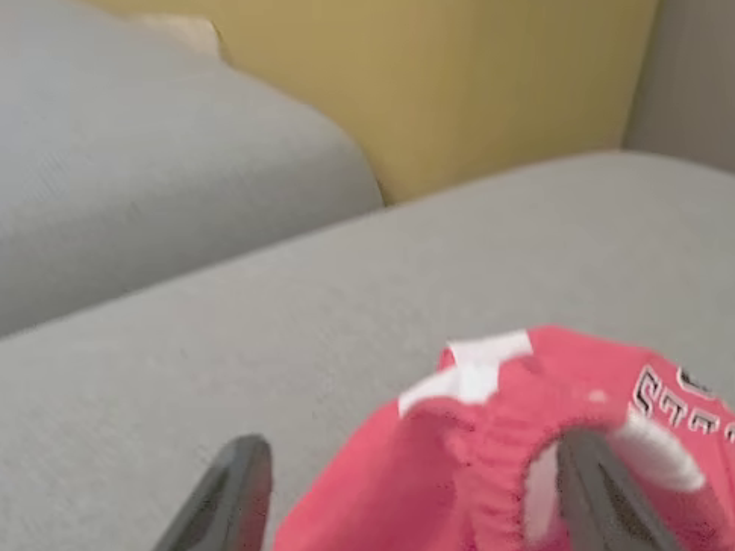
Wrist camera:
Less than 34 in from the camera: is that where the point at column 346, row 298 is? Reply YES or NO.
YES

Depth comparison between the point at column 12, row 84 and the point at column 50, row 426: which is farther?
point at column 12, row 84

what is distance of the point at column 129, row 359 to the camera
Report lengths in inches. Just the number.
13.1

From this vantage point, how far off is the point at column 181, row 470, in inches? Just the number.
10.4

